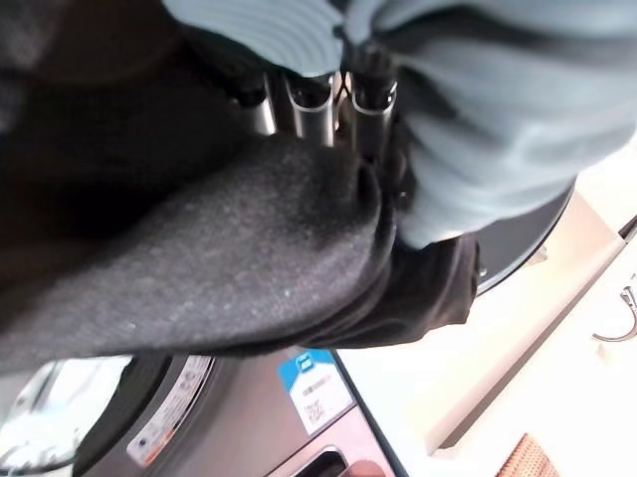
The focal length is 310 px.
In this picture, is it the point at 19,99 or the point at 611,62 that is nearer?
the point at 611,62

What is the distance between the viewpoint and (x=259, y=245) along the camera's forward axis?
0.078 meters

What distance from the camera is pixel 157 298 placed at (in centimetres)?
7.6

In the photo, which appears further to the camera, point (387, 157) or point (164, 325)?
point (387, 157)

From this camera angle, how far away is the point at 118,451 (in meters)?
0.276

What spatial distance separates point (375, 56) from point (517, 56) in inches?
1.10

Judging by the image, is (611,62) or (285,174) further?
(285,174)

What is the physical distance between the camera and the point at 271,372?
29.7 centimetres

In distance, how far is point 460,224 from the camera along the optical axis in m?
0.083

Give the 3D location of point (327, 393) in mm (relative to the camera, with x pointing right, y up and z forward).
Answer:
(2, -131, 298)

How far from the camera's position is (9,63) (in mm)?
78

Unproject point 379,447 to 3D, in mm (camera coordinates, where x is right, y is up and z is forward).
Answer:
(50, -177, 289)

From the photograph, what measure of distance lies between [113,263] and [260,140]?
1.79 inches

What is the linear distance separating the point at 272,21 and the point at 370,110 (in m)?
0.045

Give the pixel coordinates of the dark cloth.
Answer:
(250,249)

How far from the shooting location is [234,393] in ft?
0.955

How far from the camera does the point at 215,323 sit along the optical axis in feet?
0.239

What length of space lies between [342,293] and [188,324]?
0.128 feet
